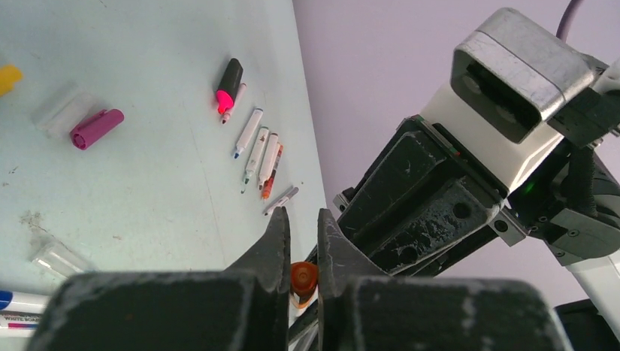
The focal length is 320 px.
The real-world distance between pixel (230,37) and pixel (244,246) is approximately 27.8 cm.
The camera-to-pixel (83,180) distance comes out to 21.6 cm.
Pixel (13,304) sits 16.4 cm from the camera.
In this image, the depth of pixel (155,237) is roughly 26.7 cm.
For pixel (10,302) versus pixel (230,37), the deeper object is pixel (230,37).
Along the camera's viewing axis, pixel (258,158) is 44.2 cm out.
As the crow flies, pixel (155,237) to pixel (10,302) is 10.8 cm.
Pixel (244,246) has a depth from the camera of 39.6 cm.
